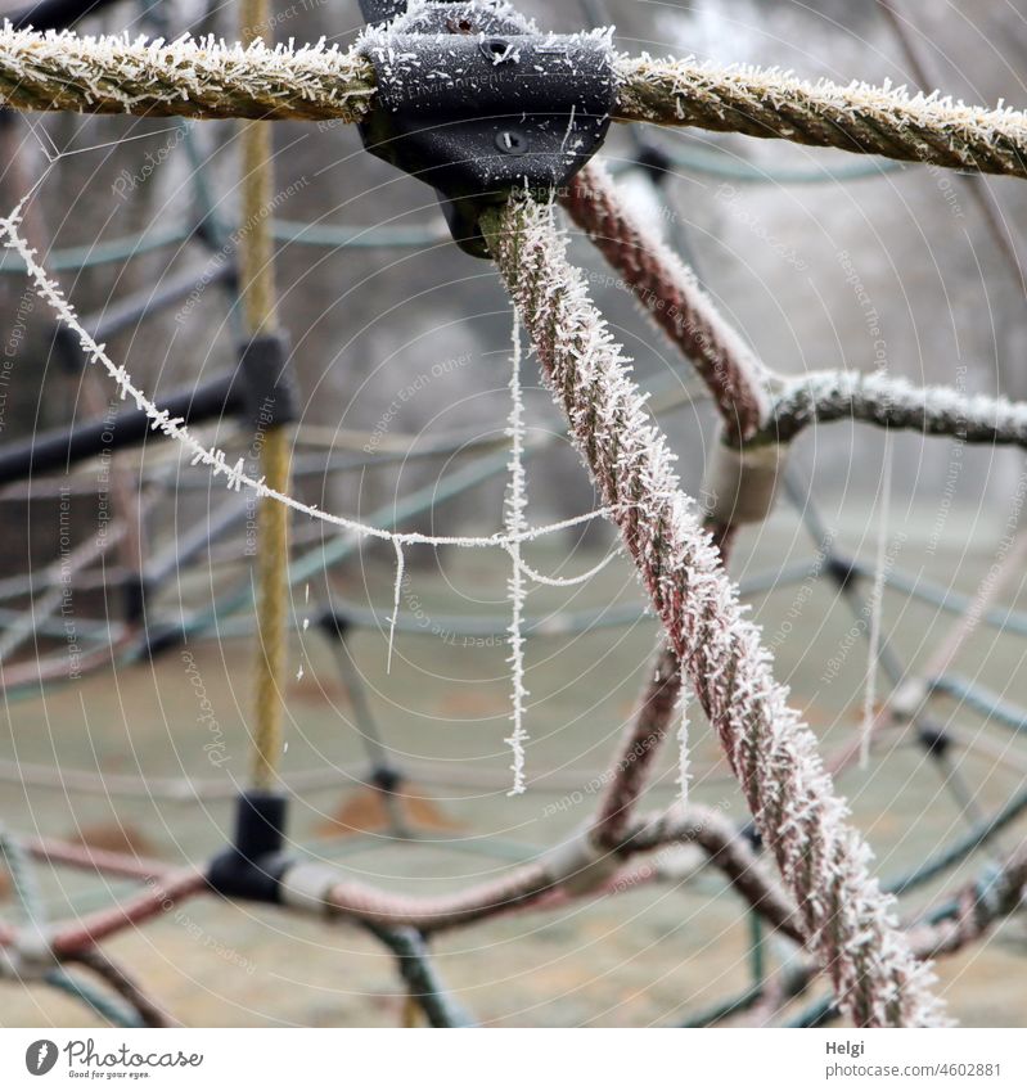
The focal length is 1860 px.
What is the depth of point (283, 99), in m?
0.55
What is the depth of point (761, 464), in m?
0.71
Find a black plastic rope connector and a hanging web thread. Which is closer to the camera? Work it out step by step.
Black plastic rope connector: at (253, 851), depth ≈ 86.0 cm
Hanging web thread: at (516, 569), depth ≈ 62.5 cm
Compare the depths: 62.5 < 86.0
Answer: hanging web thread
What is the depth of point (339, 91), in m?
0.55
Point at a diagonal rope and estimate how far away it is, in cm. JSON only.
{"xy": [714, 632], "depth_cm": 55.2}
